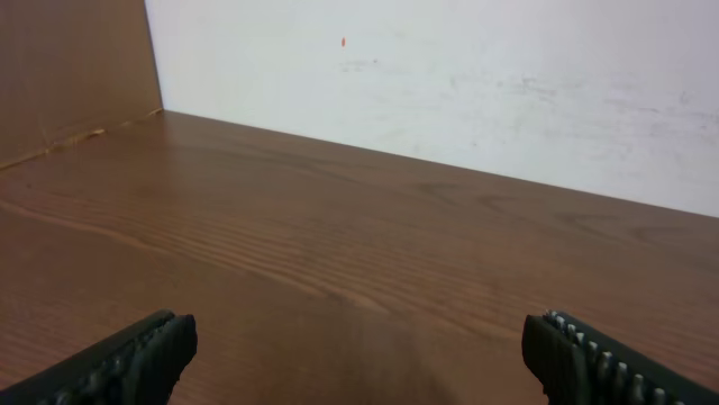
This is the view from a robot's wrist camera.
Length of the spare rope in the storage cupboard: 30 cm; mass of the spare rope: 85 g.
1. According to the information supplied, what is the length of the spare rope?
30 cm
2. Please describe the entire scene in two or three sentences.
A brown surface with a visible wood grain fills most of the view and has nothing resting on it. Behind it stands a white wall with faint scuffs and a small reddish-orange mark, while a brown panel rises at the left. Two black gripper fingers extend into the view from the lower corners.
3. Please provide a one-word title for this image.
Emptiness
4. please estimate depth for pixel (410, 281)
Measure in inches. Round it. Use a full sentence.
Seen from the camera, pixel (410, 281) lies at a depth of 14 inches.
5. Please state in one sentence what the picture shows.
The picture shows two dark gripper fingers above an empty, wood-grained brown surface bordered by a scuffed white wall and a brown panel.
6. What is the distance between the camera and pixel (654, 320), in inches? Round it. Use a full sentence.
Relative to the camera, pixel (654, 320) sits at a depth of 14 inches.
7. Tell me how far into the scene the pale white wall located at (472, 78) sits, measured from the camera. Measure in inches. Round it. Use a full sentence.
The depth of the pale white wall located at (472, 78) is 21 inches.
